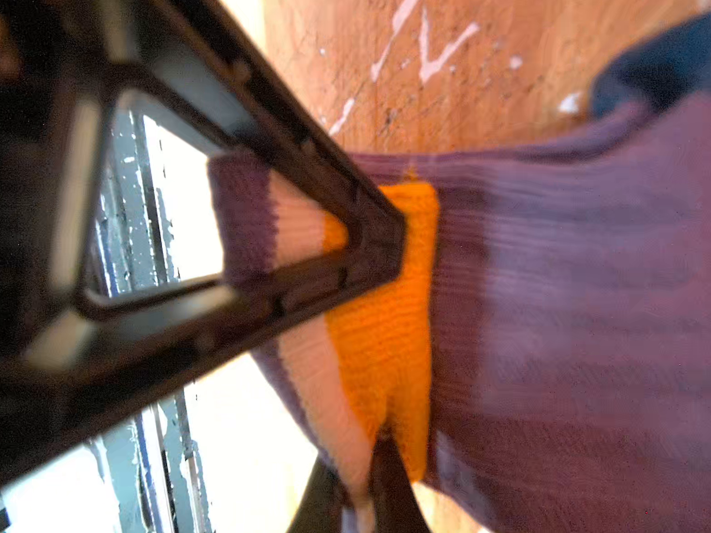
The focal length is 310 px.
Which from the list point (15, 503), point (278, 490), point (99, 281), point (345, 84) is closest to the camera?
point (345, 84)

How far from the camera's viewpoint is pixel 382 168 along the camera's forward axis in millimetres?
86

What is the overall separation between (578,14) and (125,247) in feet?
0.687

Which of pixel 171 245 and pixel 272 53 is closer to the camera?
pixel 272 53

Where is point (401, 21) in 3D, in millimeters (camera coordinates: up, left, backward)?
(61, -12, -79)

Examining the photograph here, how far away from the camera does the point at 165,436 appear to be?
0.628ft

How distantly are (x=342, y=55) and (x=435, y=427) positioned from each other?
0.106 metres

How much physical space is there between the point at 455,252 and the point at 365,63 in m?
0.057

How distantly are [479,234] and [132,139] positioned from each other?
0.543ft

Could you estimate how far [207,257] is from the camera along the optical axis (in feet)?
0.443

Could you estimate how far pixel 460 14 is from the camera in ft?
0.239

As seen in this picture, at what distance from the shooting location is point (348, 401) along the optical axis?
7.1 centimetres

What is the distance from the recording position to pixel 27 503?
0.389 meters

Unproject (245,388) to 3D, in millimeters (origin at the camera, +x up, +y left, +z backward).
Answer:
(-51, 50, -140)

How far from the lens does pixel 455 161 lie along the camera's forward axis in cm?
7.8

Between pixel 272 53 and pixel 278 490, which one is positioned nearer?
pixel 272 53

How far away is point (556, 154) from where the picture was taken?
67mm

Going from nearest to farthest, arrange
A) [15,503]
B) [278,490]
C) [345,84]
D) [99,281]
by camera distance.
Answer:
1. [345,84]
2. [278,490]
3. [99,281]
4. [15,503]

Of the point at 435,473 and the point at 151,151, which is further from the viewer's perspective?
the point at 151,151

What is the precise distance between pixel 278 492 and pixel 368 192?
0.143m

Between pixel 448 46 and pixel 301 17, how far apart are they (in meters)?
0.048

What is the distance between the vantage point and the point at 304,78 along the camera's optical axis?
0.314ft

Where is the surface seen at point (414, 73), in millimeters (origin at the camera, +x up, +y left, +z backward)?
(48, -16, -80)
